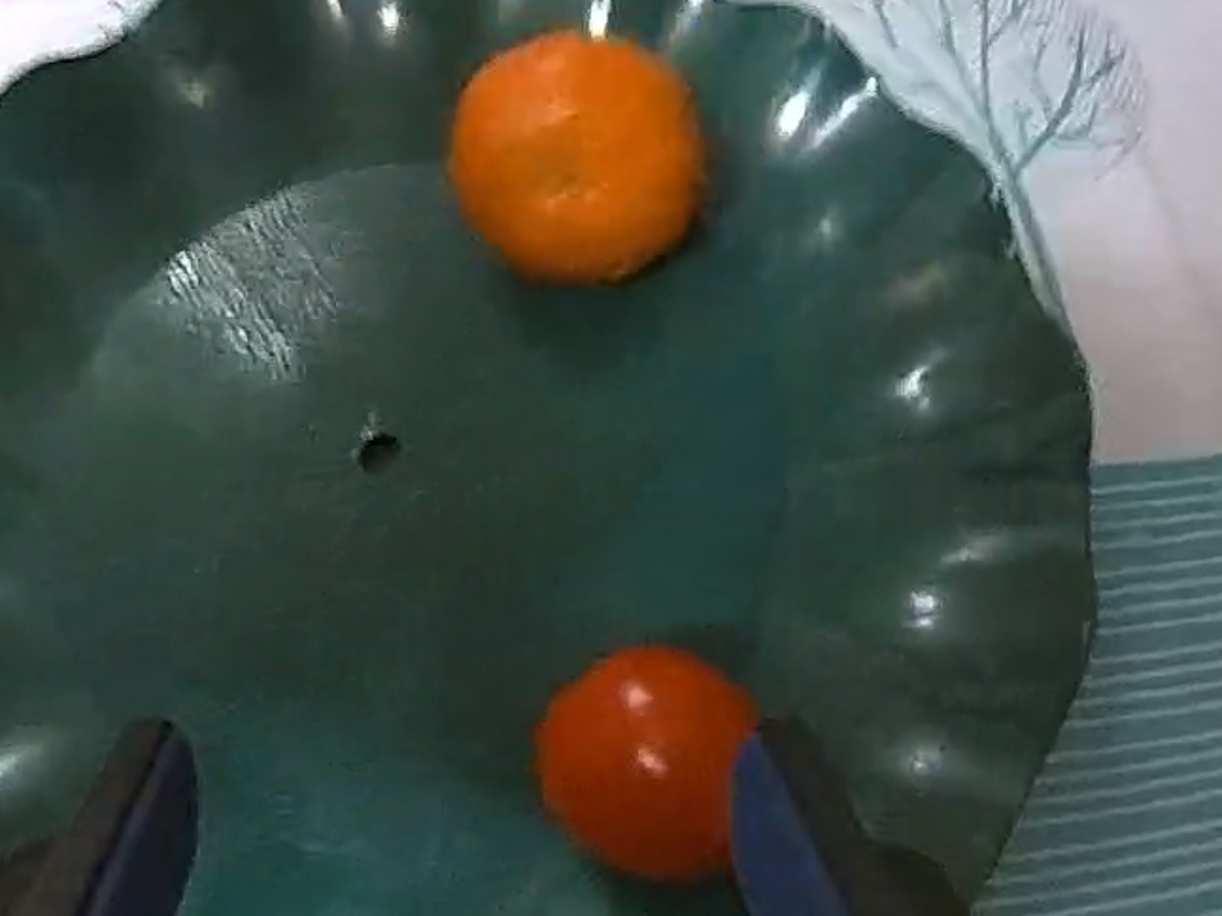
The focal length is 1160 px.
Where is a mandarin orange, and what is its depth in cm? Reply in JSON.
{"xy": [577, 157], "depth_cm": 20.3}
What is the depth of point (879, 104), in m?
0.208
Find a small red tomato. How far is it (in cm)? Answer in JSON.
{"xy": [643, 786], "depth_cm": 15.6}
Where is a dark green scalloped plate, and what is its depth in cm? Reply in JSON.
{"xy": [271, 559], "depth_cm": 20.3}
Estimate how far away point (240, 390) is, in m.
0.218
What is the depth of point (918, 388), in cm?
19.1
